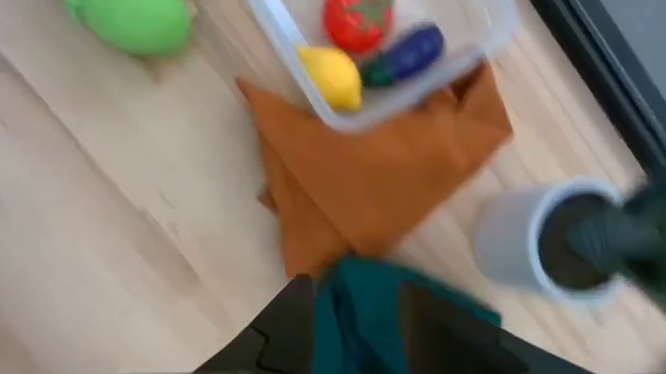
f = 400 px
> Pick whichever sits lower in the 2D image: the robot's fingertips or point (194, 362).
point (194, 362)
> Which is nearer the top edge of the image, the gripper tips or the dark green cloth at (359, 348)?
the gripper tips
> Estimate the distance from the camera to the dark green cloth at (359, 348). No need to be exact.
31 cm
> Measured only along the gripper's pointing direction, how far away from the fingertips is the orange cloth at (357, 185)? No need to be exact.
18 cm
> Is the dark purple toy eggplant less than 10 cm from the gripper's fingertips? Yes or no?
no
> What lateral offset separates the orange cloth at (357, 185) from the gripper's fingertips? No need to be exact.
right: 2 cm
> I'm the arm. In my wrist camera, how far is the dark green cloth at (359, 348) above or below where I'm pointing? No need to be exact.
down: 14 cm
